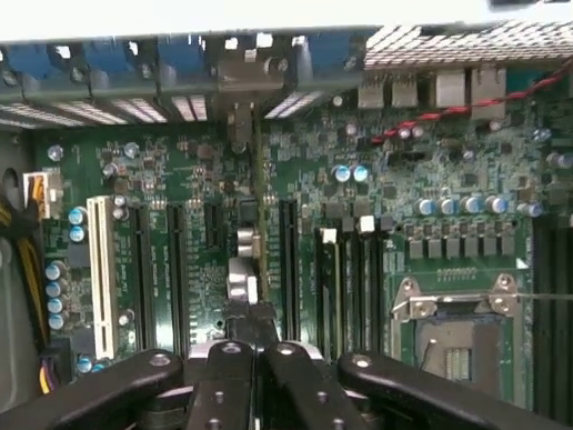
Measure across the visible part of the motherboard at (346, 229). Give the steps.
True size ≈ 26.2 cm
Edges: (65, 208), (531, 243)
Apparent size = √((531 − 65)² + (243 − 208)²) = 467 px
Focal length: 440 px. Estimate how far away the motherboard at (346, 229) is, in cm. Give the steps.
Distance from the camera = focal length × true size / apparent size = 440 × 26.2 / 467 = 24.7 cm
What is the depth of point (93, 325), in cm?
24.2
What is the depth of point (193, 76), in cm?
13.1
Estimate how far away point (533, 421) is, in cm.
7.7
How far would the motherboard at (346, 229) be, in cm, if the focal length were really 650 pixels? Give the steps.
Distance from the camera = focal length × true size / apparent size = 650 × 26.2 / 467 = 36.5 cm
